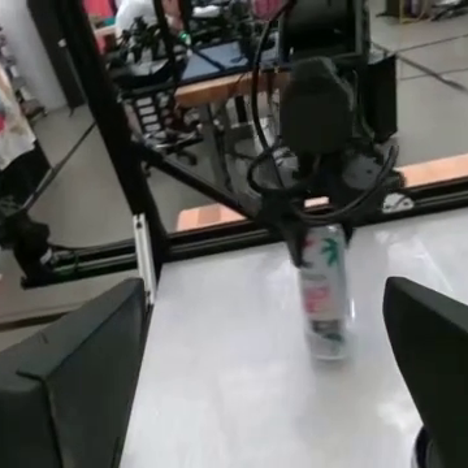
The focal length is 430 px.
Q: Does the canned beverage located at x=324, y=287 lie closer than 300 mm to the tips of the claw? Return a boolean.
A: false
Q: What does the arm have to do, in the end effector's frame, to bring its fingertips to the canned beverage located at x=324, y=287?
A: right by 102 mm / down by 171 mm / forward by 336 mm
